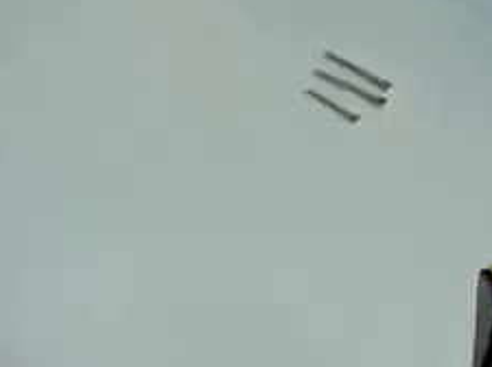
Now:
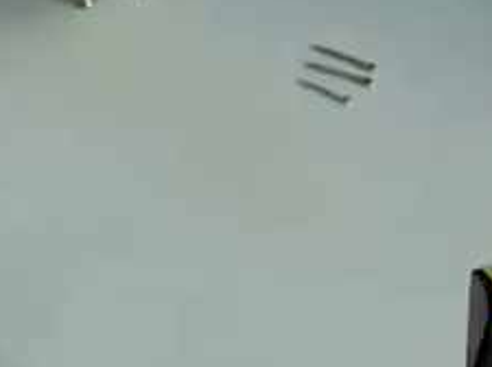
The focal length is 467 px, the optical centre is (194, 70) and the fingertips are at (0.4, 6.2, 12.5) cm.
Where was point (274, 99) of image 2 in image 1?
[283, 105]
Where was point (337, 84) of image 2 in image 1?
[349, 100]
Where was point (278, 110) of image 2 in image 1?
[287, 118]
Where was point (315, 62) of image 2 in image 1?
[328, 72]
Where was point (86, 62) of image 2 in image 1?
[90, 37]
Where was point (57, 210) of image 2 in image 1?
[41, 200]
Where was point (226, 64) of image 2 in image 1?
[234, 61]
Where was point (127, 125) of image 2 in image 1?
[124, 115]
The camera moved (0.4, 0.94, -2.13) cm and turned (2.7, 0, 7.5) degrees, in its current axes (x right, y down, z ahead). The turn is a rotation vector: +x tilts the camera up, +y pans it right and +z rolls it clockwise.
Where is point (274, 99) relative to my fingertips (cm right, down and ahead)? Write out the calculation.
In image 1: (283, 105)
Lens distortion: too large to triangulate
Depth ≈ 30.9 cm
Right of the camera = (x - centre x) × depth / focal length = (274 - 194) × 30.9 / 467 = 5.3 cm
Down from the camera = (y - centre y) × depth / focal length = (99 - 70) × 30.9 / 467 = 1.9 cm
Offset = (right, down, depth) - fingertips = (5.3, 1.9, 30.9) - (0.4, 6.2, 12.5) = (4.9, -4.3, 18.4) cm
Between the fingers? no
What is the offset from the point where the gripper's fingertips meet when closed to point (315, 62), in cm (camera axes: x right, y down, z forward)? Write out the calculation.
In image 1: (328, 72)
Lens distortion: small
Without the rotation = (328, 72) rotated by (-2.7, 0, -7.5) degrees = (329, 76)
Disparity in x = 329 - 315 = 14 px
Pixels from centre = 329 - 194 = 135 px
Depth = (focal length × move right - pixels from centre × move ahead) / disparity = (467 × 0.4 - 135 × (-2.13)) / 14 = (186.8 - (-287.55)) / 14 = 474.35 / 14 = 33.9 cm
Right of the camera ≈ 9.0 cm
Down from the camera ≈ -0.6 cm
Offset = (right, down, depth) - fingertips = (9.0, -0.6, 33.9) - (0.4, 6.2, 12.5) = (8.6, -6.8, 21.4) cm
Between the fingers? no
